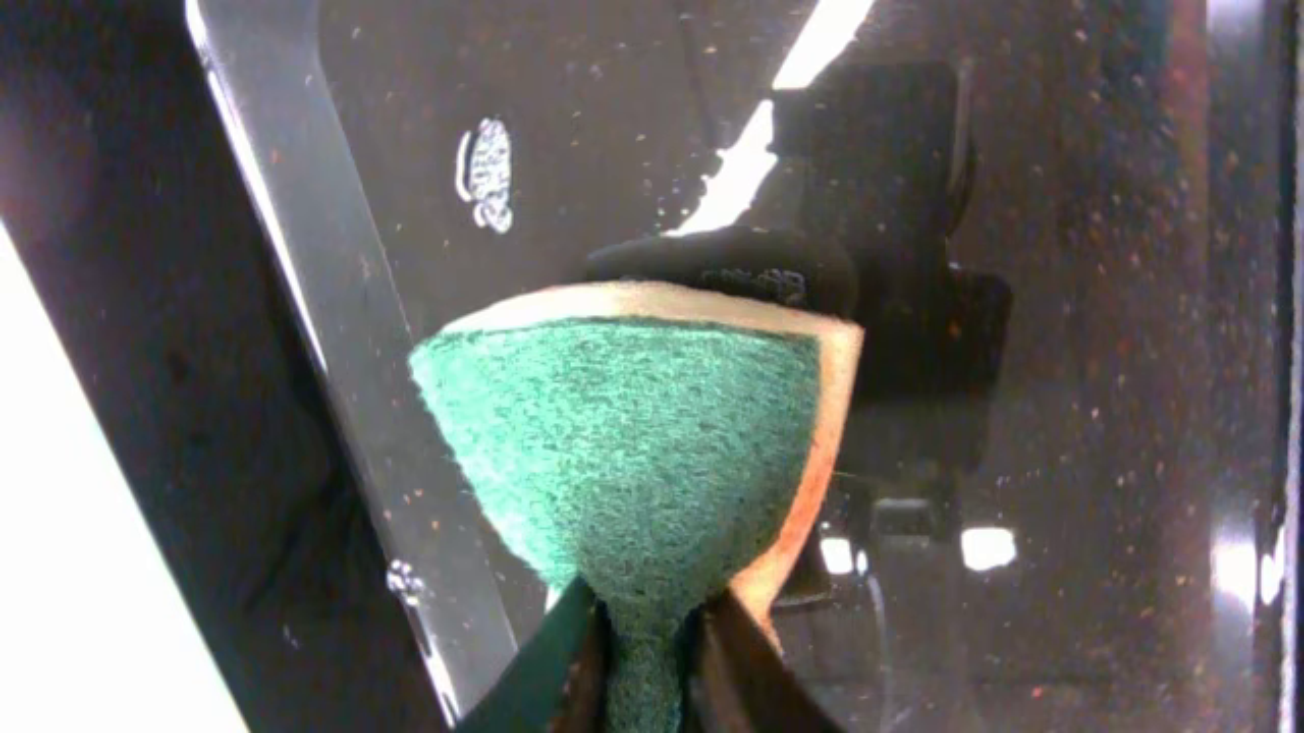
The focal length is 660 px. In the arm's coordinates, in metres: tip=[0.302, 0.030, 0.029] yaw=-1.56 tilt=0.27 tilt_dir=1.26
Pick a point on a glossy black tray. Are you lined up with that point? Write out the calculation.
Glossy black tray: at (1060, 306)
Going straight down, the gripper lands at: (644, 606)
Offset right in the picture ≈ 0.056 m
Offset up in the picture ≈ 0.039 m
Picture right, in the arm's axes = (cos(yaw), sin(yaw)) = (cos(-1.56), sin(-1.56)) = (0.011, -1.000)
Picture up, in the arm's axes = (-sin(yaw), cos(yaw)) = (1.000, 0.011)
Move = offset right * picture right + offset up * picture up = 0.056 * (0.011, -1.000) + 0.039 * (1.000, 0.011) = (0.040, -0.056) m
New position = tip + move = (0.302, 0.030) + (0.040, -0.056) = (0.342, -0.026) m
Distance to move = sqrt(0.040^2 + (-0.056)^2) = 0.069 m
Lined up (within 0.02 m)? 0.069 >= 0.02, so no
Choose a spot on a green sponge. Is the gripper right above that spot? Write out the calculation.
Green sponge: at (632, 469)
Going straight down, the gripper lands at: (644, 606)
Offset right in the picture ≈ 0.000 m
Offset up in the picture ≈ 0.027 m
Picture right, in the arm's axes = (cos(yaw), sin(yaw)) = (cos(-1.56), sin(-1.56)) = (0.011, -1.000)
Picture up, in the arm's axes = (-sin(yaw), cos(yaw)) = (1.000, 0.011)
Move = offset right * picture right + offset up * picture up = 0.000 * (0.011, -1.000) + 0.027 * (1.000, 0.011) = (0.027, 0.000) m
New position = tip + move = (0.302, 0.030) + (0.027, 0.000) = (0.329, 0.030) m
Distance to move = sqrt(0.027^2 + 0.000^2) = 0.027 m
Lined up (within 0.02 m)? 0.027 >= 0.02, so no
